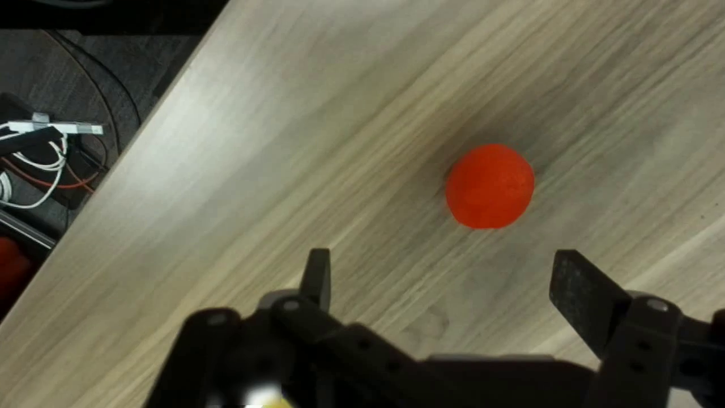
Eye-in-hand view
Operator: What's the actual width across the red-orange ball in centimetres? Round it. Say it as you would aloud.
Robot: Four centimetres
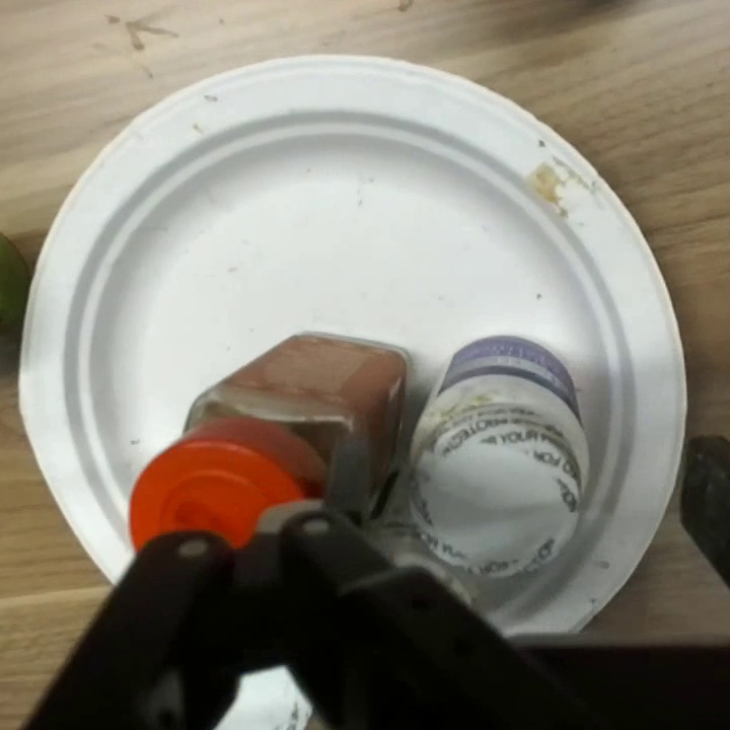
Operator: What's the actual width across the white bottle at pixel (499, 442) in centimetres? Round it. Say it as you would aloud.
Robot: Four centimetres
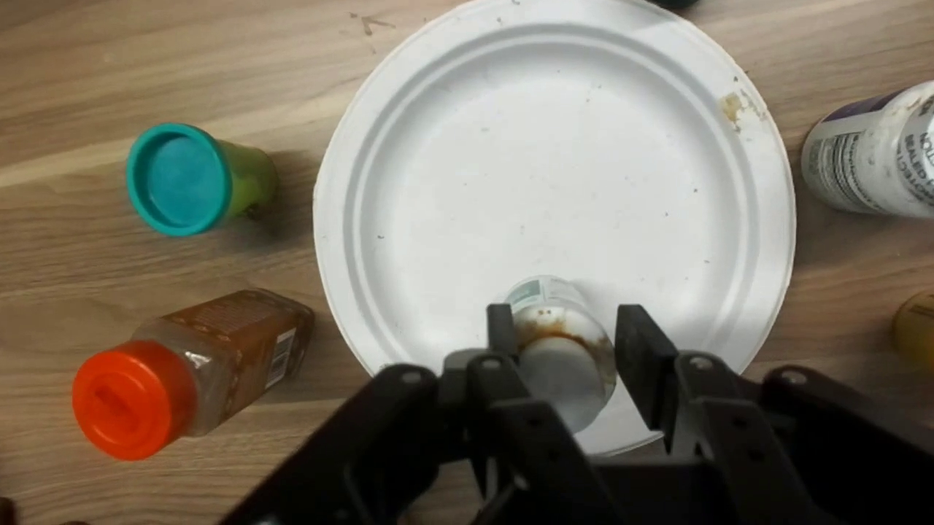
Operator: What's the actual width across the lookalike bottle at pixel (160, 387) in centimetres? Round it. Say it as you would aloud.
Robot: Five centimetres
